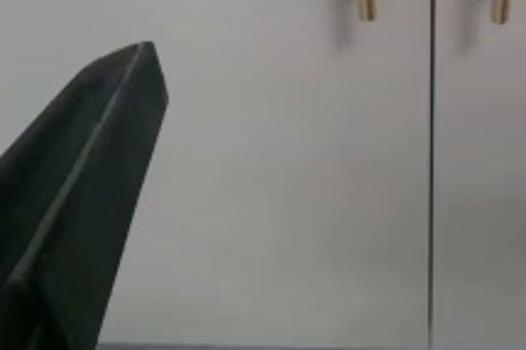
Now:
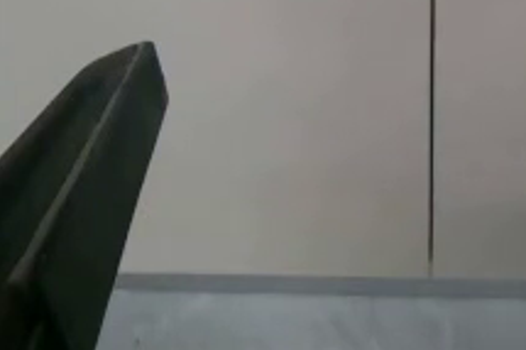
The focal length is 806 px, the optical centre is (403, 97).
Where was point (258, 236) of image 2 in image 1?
[277, 317]
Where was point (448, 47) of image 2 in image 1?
[446, 179]
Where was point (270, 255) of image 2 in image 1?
[287, 331]
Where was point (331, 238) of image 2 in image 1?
[342, 320]
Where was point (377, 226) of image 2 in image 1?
[383, 311]
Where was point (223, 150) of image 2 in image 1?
[249, 252]
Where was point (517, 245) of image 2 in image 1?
[507, 327]
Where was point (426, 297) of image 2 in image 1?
out of view
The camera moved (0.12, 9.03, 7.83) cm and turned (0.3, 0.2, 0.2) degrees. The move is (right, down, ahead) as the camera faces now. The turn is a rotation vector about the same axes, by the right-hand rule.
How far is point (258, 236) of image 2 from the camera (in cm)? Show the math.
In image 1: (277, 317)
Lens distortion: small
Without the rotation = (277, 317) rotated by (-0.3, -0.2, -0.2) degrees = (275, 322)
Shift in y = 322 - 236 = 86 px
Pixels from centre = 322 - 97 = 225 px
Depth = (focal length * move down - pixels from centre * move ahead) / shift = (806 * 9.03 - 225 * 7.83) / 86 = (7278.18 - 1761.75) / 86 = 5516.43 / 86 = 64.1 cm
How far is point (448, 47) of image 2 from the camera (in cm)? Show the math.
In image 1: (446, 179)
Lens distortion: small
Without the rotation = (446, 179) rotated by (-0.3, -0.2, -0.2) degrees = (443, 183)
Shift in y = 183 - 47 = 136 px
Pixels from centre = 183 - 97 = 86 px
Depth = (focal length * move down - pixels from centre * move ahead) / shift = (806 * 9.03 - 86 * 7.83) / 136 = (7278.18 - 673.38) / 136 = 6604.8 / 136 = 48.6 cm
